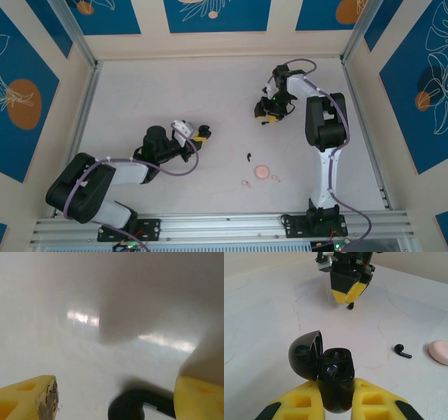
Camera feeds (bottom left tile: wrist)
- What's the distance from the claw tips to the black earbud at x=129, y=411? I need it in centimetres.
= 1.4
